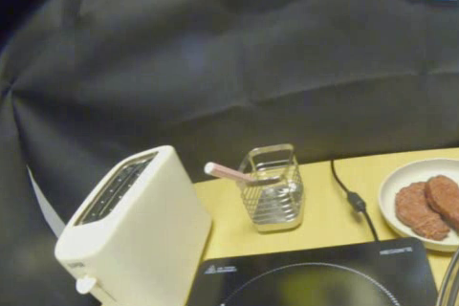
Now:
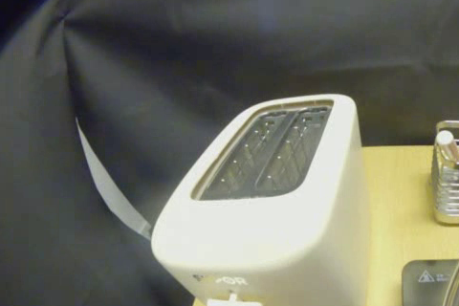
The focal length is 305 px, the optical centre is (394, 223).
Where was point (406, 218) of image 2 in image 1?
[239, 230]
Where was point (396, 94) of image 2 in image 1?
[236, 130]
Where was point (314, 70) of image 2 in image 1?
[170, 123]
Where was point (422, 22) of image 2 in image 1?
[240, 69]
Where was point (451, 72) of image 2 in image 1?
[274, 103]
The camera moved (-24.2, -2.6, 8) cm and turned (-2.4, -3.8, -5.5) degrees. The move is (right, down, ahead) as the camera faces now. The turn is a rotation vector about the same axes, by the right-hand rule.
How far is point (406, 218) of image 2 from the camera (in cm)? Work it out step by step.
Same point in image 1: (239, 230)
Lens distortion: too large to triangulate
Estimated depth ≈ 38.9 cm
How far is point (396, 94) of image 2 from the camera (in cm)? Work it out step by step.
Same point in image 1: (236, 130)
Lens distortion: too large to triangulate
Estimated depth ≈ 42.7 cm
